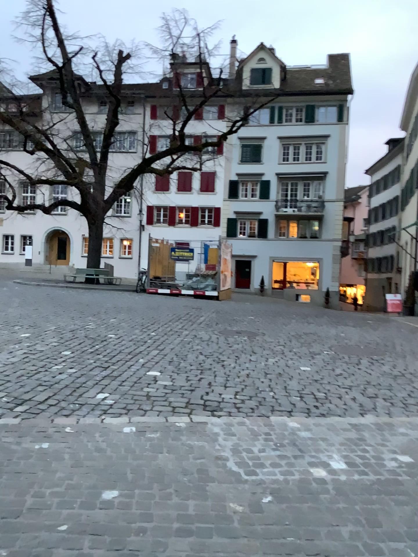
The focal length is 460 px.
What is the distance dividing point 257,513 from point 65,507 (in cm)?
101

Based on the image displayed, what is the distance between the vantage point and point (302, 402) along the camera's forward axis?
4.52 meters

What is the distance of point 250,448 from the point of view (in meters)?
3.35

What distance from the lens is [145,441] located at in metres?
3.36

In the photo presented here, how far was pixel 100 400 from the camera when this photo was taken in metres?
4.34

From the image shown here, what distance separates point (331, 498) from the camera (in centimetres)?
269

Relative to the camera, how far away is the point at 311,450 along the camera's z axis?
3375 millimetres

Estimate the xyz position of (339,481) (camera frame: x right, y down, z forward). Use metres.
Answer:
(0.84, 1.32, 2.91)

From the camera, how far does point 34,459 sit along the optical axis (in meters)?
2.97

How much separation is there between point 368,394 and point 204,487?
275cm

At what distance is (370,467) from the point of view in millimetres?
3139

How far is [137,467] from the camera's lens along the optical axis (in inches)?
114

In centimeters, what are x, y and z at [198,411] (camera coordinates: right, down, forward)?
(-9, 127, 418)

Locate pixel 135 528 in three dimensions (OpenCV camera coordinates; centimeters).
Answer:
(-36, 127, 227)
